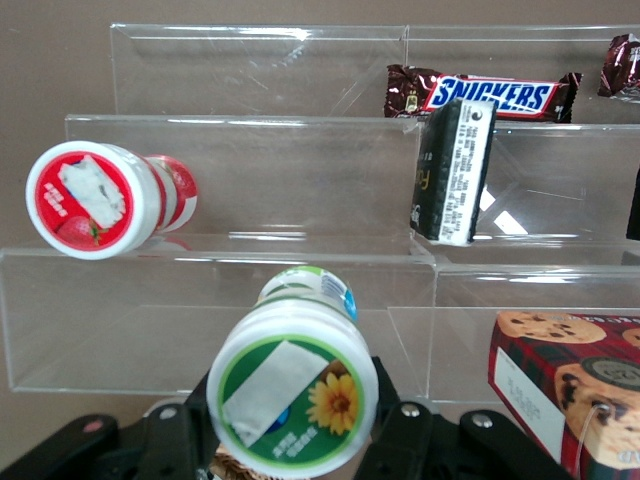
Is point (155, 352) further back in the scene than the lid at pixel (292, 425)? Write 1 for yes and 0 for no. -> 1
Estimate the distance that separates point (125, 82) and the lid at pixel (292, 425). Answer in centimetres. -> 32.6 centimeters
Which has the lower depth value, point (227, 89) or point (597, 340)? -> point (597, 340)
Does point (125, 82) fall at a range of less than 24 centimeters from the camera? Write 1 for yes and 0 for no. -> 0
Please identify which of point (2, 329) and point (260, 344) is nearest the camera. -> point (260, 344)
Checking: how far is point (51, 362) from my camera right now (centimetres)? -> 21.1 centimeters
distance from point (597, 340) to point (2, 329) (centimetres)? -> 29.2 centimeters
